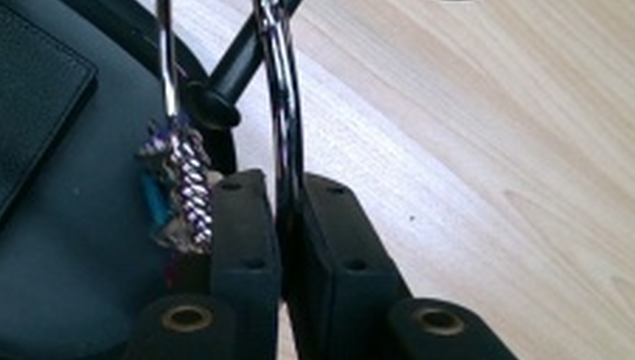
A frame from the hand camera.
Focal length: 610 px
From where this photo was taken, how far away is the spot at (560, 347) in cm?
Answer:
32.5
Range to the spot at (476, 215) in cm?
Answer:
31.3
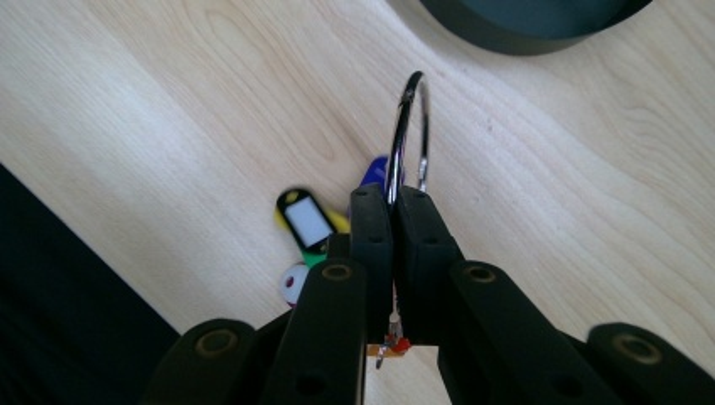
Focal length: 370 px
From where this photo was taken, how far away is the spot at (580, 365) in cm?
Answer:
5.1
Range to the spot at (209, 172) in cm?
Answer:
20.4
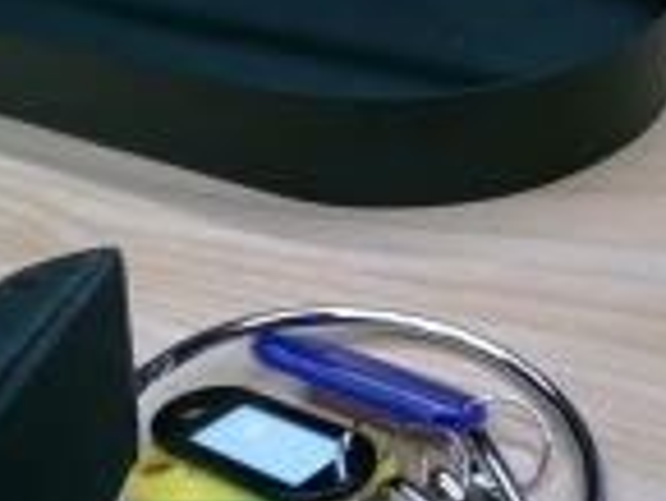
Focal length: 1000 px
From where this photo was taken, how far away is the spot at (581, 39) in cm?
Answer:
28.1
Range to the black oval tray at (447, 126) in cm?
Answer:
21.8
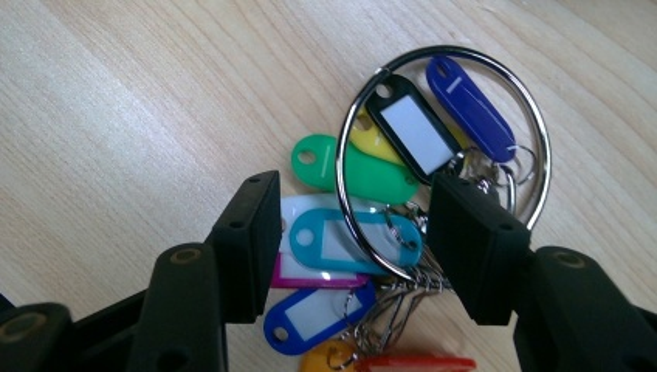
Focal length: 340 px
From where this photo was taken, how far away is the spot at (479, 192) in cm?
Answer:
8.7
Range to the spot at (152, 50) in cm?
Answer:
12.4
